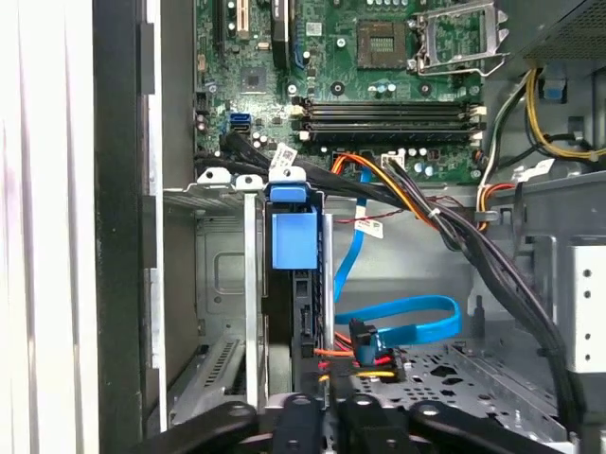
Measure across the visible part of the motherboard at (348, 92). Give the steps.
Physical size ≈ 24.1 cm
Opposite edges: (196, 92), (481, 92)
Size in pixels = 481 − 196 = 285 px
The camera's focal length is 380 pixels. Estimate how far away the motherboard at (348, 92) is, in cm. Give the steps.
Depth = focal length × physical size ÷ size in pixels = 380 × 24.1 ÷ 285 = 32.1 cm
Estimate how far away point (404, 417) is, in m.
0.107
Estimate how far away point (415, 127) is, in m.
0.309
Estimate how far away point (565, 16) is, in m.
0.236
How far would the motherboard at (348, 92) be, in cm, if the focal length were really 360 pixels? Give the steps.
Depth = focal length × physical size ÷ size in pixels = 360 × 24.1 ÷ 285 = 30.4 cm
